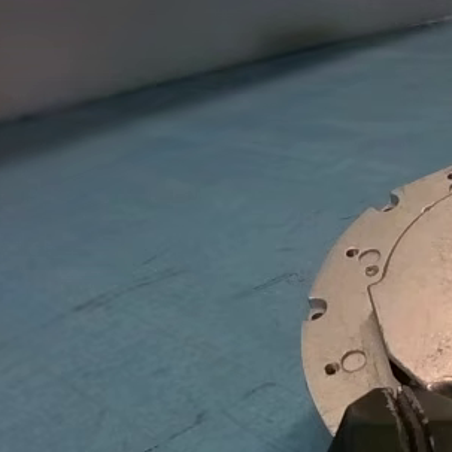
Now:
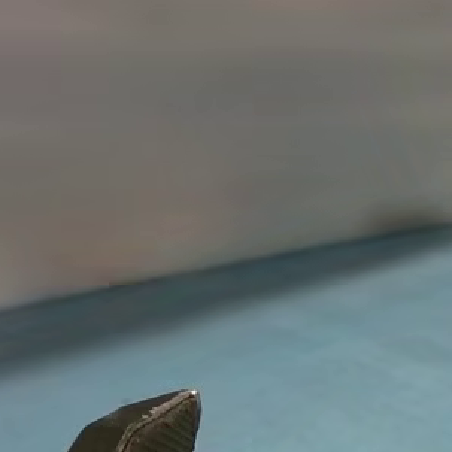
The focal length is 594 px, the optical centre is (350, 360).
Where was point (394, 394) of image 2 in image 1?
[284, 167]
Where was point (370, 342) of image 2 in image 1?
[260, 134]
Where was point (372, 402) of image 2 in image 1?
[260, 176]
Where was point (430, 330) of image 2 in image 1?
[324, 117]
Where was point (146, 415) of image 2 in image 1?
on the gripper
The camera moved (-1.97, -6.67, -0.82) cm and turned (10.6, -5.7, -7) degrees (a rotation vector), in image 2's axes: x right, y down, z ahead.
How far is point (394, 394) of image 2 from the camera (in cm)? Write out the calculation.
Match in image 1: (284, 167)
Lens distortion: small
Corrected for the turn = (284, 167) rotated by (-10.6, 5.7, 7) degrees = (361, 281)
Disparity in y = 281 - 394 = -113 px
Pixels from centre = 281 - 360 = -79 px
Depth = (focal length × move down - pixels from centre × move ahead) / disparity = (594 × (-6.67) - (-79) × (-0.82)) / (-113) = (-3961.98 - 64.78) / (-113) = -4026.76 / (-113) = 35.6 cm
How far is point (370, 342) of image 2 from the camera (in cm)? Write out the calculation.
Match in image 1: (260, 134)
Lens distortion: small
Corrected for the turn = (260, 134) rotated by (-10.6, 5.7, 7) degrees = (343, 249)
Disparity in y = 249 - 342 = -93 px
Pixels from centre = 249 - 360 = -111 px
Depth = (focal length × move down - pixels from centre × move ahead) / disparity = (594 × (-6.67) - (-111) × (-0.82)) / (-93) = (-3961.98 - 91.02) / (-93) = -4053 / (-93) = 43.6 cm
